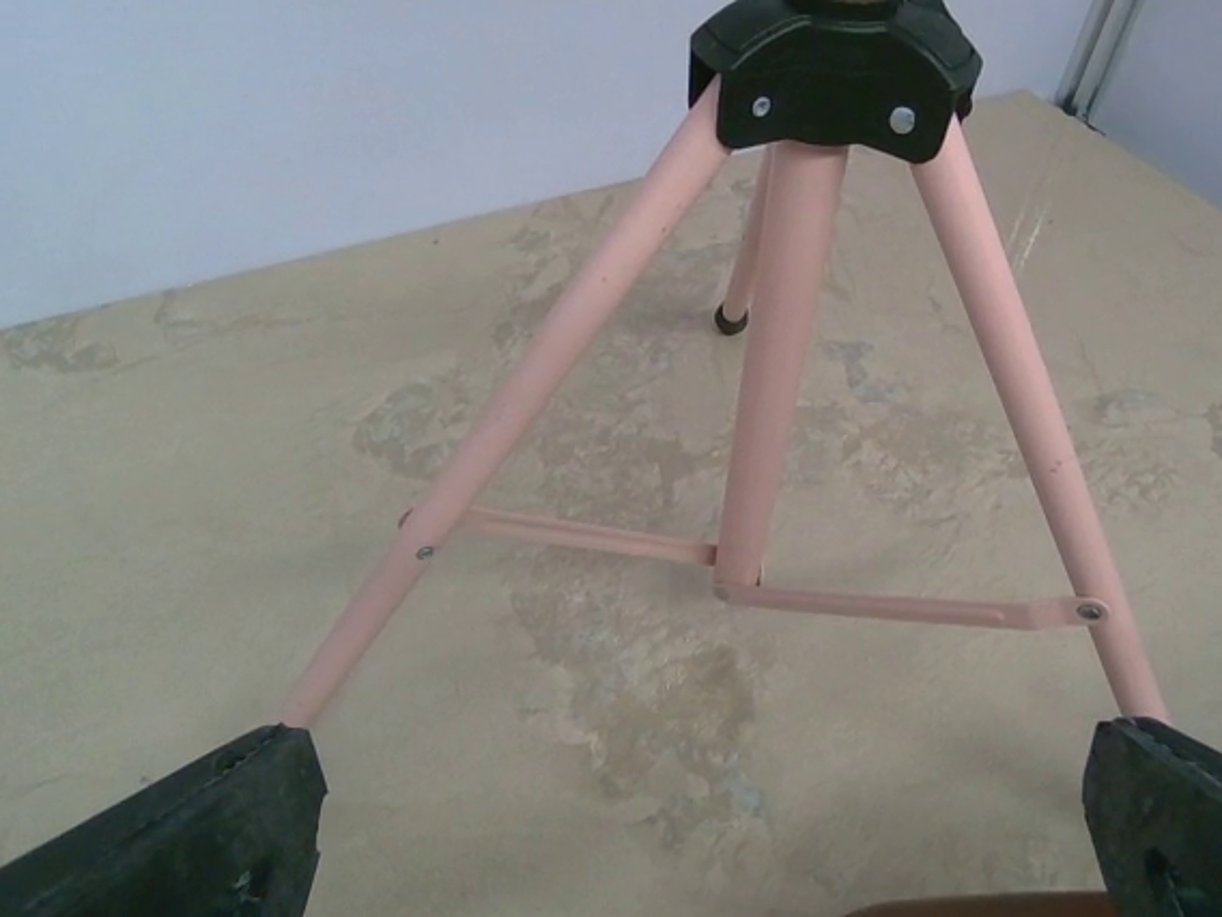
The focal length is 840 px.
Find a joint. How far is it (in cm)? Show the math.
Position in the image: (820, 69)
Endpoints: (690, 50), (978, 73)
Apparent span = √((978 − 690)² + (73 − 50)²) = 289 px
True span ≈ 6.1 cm
Depth = focal length × true span ÷ apparent span = 840 × 6.1 ÷ 289 = 17.7 cm
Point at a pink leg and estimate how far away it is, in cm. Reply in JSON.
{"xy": [949, 184], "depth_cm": 19.2}
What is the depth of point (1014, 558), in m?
0.419
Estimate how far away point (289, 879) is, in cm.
8.9
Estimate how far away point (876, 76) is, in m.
0.179
